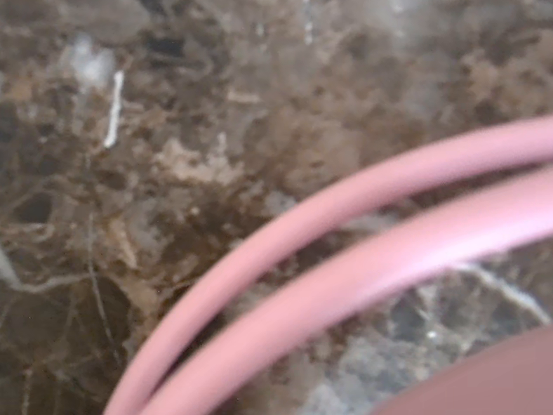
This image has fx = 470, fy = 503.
Could you estimate how far pixel x=283, y=243 is from the camera?
Roughly 8.8 cm
Report the depth value at pixel x=410, y=63.
Roughly 9.8 cm
Along the viewing direction, how far away is pixel x=56, y=253?
Roughly 8.0 cm
How far away does pixel x=70, y=295 sit from the point where this was shot?
Roughly 8.2 cm
